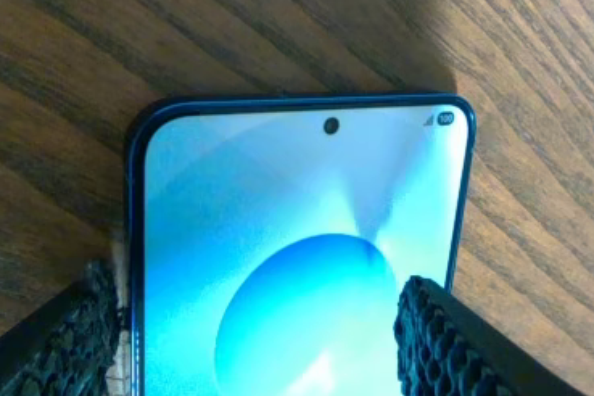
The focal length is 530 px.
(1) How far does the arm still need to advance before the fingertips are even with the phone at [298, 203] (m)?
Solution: 0.014 m.
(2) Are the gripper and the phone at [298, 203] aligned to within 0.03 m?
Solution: Yes.
